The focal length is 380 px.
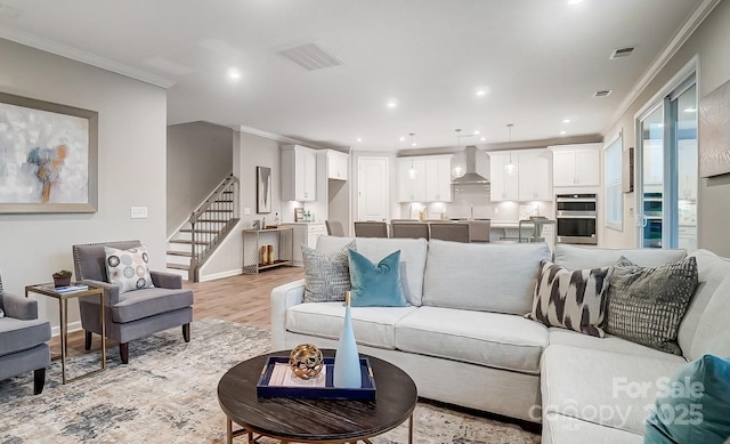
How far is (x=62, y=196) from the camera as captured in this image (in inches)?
139

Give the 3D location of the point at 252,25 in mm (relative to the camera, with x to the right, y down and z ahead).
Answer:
(-918, -1603, 3080)

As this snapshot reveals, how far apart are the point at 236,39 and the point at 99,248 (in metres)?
2.17

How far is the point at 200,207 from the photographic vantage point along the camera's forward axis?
24.2ft

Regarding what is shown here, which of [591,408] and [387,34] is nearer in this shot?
[591,408]

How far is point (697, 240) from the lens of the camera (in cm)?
298

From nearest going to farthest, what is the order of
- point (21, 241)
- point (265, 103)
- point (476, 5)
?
point (476, 5) < point (21, 241) < point (265, 103)

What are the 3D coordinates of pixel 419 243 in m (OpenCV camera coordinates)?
(0.42, 0.17, 2.96)

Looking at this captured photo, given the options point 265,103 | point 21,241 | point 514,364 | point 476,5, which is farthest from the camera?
point 265,103

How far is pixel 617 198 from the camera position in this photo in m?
5.93

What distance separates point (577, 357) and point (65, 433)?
2575mm

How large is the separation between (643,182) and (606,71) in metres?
1.44

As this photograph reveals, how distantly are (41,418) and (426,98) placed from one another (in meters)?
4.84

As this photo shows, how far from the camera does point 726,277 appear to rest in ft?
5.31

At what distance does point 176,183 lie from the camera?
764cm

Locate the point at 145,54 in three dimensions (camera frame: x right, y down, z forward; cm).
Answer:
(-214, -163, 367)

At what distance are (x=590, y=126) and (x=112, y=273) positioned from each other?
24.5ft

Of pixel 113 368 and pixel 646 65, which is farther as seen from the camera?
pixel 646 65

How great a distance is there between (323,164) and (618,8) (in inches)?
244

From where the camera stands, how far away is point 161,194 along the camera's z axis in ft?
14.8

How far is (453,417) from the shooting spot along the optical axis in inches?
84.1

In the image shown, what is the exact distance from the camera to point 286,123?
6613mm

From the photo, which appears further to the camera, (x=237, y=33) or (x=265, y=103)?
(x=265, y=103)
